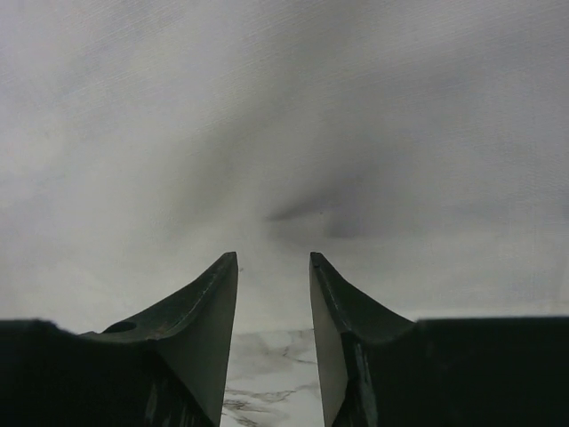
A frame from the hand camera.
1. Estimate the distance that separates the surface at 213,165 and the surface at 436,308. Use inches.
5.0 inches
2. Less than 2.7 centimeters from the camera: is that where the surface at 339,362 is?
no
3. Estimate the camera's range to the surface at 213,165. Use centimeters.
15.7 centimeters
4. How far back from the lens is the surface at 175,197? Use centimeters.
17.3 centimeters
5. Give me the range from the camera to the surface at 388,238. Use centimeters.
15.6 centimeters
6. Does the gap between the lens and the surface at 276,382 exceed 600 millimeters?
no
